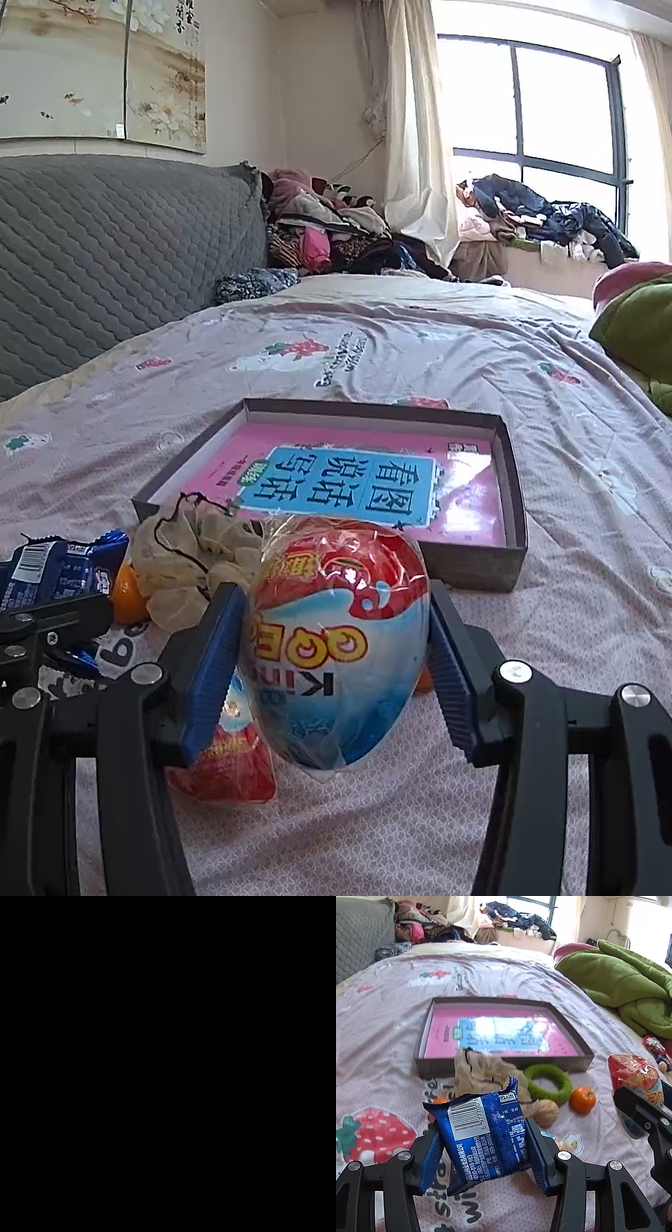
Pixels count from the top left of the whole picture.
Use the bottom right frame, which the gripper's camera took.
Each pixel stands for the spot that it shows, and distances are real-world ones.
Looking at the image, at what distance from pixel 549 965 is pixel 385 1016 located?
91.5cm

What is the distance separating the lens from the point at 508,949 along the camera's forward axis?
1.330 m

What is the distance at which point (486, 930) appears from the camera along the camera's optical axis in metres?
2.106

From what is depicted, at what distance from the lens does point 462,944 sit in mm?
1319

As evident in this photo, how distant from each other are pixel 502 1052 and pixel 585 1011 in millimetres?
400

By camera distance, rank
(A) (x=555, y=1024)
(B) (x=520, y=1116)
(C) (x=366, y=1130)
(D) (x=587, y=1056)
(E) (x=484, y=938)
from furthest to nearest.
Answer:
1. (E) (x=484, y=938)
2. (A) (x=555, y=1024)
3. (D) (x=587, y=1056)
4. (C) (x=366, y=1130)
5. (B) (x=520, y=1116)

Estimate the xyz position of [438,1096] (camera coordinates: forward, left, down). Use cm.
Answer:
(22.2, 8.5, 4.2)

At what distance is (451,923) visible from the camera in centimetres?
166.3

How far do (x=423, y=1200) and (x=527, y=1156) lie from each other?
0.390ft

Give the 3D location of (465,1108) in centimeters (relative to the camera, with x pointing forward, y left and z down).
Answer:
(10.3, 2.3, 2.7)

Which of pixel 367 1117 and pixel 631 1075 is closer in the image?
pixel 631 1075

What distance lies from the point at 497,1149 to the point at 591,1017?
0.557m

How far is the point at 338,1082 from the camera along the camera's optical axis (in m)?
0.194

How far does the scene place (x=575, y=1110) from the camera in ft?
0.784

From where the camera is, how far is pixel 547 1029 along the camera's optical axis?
395 mm

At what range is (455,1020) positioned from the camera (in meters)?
0.368

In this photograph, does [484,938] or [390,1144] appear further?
[484,938]
